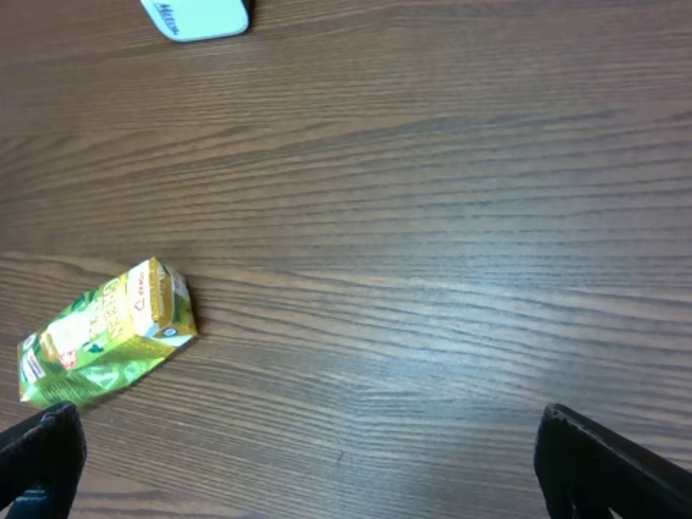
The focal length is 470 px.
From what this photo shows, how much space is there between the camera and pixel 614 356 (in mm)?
281

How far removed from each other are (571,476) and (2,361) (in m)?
0.45

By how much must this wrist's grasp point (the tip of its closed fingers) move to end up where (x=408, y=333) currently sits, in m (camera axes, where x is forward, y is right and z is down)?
(0.215, 0.048, 0.014)

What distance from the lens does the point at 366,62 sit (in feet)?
1.22

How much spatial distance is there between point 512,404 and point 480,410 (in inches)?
0.73

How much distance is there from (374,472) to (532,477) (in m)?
0.09

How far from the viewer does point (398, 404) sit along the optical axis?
0.981 feet

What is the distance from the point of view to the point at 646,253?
0.29 metres

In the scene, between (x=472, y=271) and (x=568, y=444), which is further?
(x=472, y=271)

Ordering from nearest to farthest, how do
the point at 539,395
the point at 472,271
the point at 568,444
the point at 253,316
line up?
the point at 568,444 < the point at 539,395 < the point at 472,271 < the point at 253,316

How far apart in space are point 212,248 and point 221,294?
0.04m

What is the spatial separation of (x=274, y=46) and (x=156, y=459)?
0.34m

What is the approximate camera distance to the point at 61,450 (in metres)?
0.08

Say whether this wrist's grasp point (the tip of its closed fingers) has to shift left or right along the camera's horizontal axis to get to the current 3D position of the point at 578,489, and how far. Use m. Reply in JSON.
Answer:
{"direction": "right", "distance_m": 0.049}

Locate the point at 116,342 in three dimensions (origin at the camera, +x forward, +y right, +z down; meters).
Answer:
(0.302, -0.155, 0.056)

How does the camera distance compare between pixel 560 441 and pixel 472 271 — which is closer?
pixel 560 441

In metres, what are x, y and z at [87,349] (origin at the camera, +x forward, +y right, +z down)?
(0.306, -0.178, 0.062)

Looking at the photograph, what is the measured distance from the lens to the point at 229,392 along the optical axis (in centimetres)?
32.5

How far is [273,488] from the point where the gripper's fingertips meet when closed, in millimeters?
241

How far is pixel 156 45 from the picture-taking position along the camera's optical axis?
1.417 ft

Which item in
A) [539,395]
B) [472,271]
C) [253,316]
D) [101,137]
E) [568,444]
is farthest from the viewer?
[101,137]

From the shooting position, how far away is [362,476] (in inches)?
11.51

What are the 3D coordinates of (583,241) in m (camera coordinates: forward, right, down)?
(0.301, 0.146, -0.011)

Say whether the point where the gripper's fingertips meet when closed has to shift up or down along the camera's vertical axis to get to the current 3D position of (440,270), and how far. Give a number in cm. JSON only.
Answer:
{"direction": "up", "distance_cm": 2.7}

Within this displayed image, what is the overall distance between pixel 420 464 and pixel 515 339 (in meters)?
0.10

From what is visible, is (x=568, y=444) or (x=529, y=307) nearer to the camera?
(x=568, y=444)

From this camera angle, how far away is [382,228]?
0.33 meters
